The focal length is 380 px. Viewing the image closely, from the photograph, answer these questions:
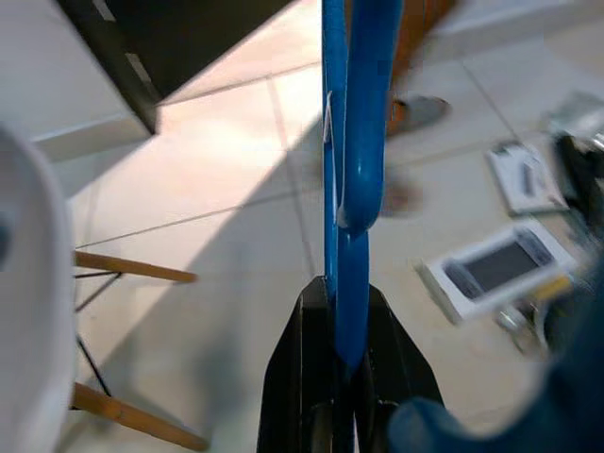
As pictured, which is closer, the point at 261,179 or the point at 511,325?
the point at 511,325

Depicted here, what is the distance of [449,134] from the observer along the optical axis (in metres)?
0.922

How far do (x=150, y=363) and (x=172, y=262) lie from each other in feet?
0.709

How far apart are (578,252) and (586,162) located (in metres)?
0.210

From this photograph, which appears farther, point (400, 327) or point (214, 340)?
point (214, 340)

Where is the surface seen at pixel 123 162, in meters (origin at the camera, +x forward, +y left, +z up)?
(1.059, 0.492, 0.161)

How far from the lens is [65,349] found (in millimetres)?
386

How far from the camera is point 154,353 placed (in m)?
0.790

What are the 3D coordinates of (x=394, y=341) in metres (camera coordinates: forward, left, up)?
(0.073, -0.018, -0.023)

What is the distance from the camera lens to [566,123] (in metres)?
0.864

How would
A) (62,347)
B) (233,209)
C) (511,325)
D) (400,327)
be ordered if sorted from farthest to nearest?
(233,209) > (511,325) > (62,347) > (400,327)

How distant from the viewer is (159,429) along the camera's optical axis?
658mm

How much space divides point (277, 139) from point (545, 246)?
25.42 inches

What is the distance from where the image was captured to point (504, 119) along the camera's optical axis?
3.023 feet

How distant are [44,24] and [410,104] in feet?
3.001

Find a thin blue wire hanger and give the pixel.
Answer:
(350,142)

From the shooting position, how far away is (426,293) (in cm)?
73.5

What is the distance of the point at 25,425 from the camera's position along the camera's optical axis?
345mm
